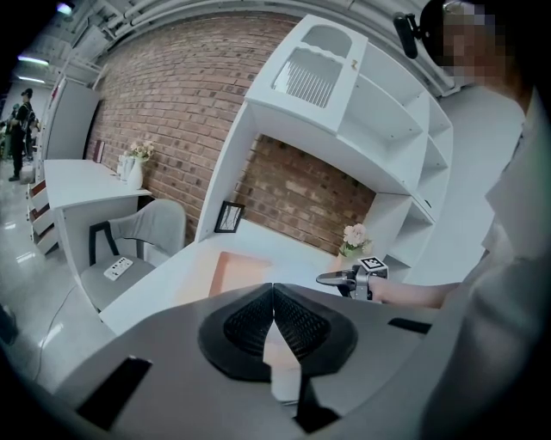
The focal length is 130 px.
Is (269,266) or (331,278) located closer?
(331,278)

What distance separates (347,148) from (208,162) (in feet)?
2.261

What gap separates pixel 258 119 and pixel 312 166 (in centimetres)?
37.4

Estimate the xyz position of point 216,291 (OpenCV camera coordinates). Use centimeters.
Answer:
(-13.7, 17.5, 27.9)

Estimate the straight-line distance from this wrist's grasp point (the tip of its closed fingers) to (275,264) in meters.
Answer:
0.446

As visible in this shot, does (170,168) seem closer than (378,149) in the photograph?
No

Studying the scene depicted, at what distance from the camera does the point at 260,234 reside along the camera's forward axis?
2.197 ft

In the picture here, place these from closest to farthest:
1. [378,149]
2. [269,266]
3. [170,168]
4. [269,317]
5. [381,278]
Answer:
[269,317]
[381,278]
[269,266]
[378,149]
[170,168]

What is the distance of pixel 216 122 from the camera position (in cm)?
60.8

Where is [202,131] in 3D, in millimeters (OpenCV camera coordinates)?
(-410, -525, 620)

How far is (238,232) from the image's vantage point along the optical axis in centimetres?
66.9

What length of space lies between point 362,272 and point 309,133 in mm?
460

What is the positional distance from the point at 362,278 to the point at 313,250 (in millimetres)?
421

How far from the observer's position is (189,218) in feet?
2.441

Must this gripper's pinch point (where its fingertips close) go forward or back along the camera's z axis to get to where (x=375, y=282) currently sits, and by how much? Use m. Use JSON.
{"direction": "forward", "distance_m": 0.143}

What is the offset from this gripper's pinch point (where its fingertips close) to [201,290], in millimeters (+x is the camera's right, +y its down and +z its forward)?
(-143, 81, 100)

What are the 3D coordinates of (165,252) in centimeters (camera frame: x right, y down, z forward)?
(-62.1, 18.7, 61.8)

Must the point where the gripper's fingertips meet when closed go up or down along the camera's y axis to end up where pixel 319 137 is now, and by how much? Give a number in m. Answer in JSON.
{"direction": "up", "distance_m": 0.339}

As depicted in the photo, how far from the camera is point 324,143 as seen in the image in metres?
0.414

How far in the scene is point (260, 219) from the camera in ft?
2.415

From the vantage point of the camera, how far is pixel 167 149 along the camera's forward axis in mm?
642

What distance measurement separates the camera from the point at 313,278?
1.789 ft

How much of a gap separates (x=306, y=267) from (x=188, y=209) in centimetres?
77.4

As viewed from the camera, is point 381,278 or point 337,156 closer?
point 381,278

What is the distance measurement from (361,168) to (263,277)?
572 millimetres

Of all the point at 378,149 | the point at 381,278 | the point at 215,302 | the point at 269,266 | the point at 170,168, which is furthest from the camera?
the point at 170,168

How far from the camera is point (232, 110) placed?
59.1 cm
